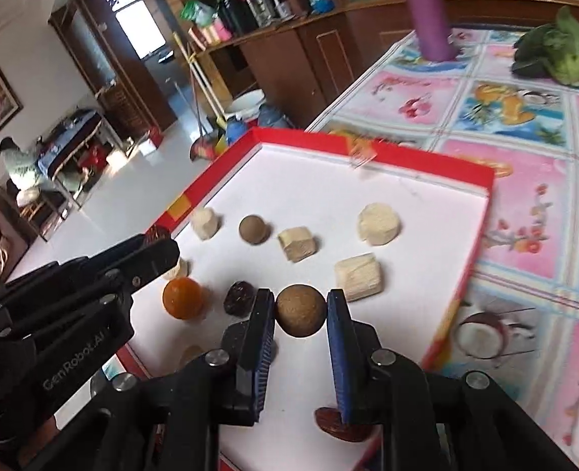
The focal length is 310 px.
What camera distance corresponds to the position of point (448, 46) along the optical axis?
0.367m

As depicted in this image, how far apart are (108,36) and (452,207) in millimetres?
3759

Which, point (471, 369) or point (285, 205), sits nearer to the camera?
point (471, 369)

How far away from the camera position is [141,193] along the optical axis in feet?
7.792

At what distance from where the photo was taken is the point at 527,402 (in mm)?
111

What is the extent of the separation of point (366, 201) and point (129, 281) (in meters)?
0.186

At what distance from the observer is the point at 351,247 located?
222 mm

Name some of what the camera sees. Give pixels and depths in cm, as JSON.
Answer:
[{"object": "brown ball", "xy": [253, 229], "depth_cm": 24.5}, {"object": "round brown longan", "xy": [301, 310], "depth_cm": 11.4}, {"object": "dark date", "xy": [239, 296], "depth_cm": 20.7}]

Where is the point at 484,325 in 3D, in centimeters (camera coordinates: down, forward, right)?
(5.5, 15.2, 11.4)

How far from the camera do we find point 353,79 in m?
1.372

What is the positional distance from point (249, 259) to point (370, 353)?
0.573ft

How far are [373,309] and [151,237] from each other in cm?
14.3

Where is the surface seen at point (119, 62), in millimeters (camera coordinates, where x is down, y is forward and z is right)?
(-1871, 2690, -1912)

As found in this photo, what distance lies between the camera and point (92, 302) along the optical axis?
0.344ft

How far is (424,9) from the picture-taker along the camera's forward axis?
33.6 centimetres

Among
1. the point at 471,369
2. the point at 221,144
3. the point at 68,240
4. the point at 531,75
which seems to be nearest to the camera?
the point at 471,369

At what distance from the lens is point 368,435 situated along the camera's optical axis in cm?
13.5

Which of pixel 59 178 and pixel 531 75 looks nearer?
pixel 531 75
